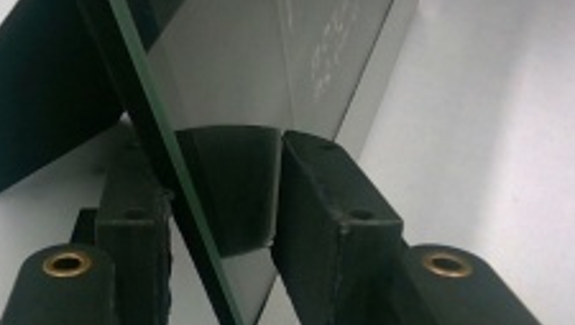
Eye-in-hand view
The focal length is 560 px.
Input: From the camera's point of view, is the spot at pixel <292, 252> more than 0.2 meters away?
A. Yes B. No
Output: B. No
